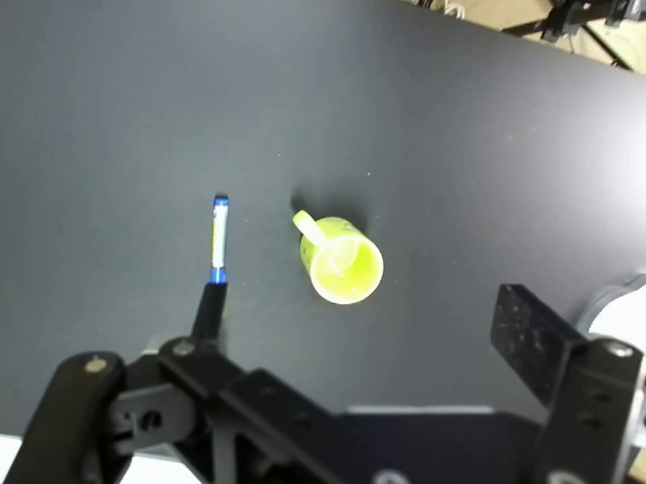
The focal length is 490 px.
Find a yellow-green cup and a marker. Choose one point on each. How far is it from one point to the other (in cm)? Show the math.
Yellow-green cup: at (342, 259), depth ≈ 66.0 cm
Marker: at (220, 202), depth ≈ 62.5 cm
Gap across the image ≈ 17.6 cm
Depth gap = 66.0 − 62.5 = 3.5 cm
Total distance = √(gap across the image² + depth gap²) = √(17.6² + 3.5²) = 17.9 cm
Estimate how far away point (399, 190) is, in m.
0.66
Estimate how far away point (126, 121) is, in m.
0.60
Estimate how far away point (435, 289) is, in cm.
71.1
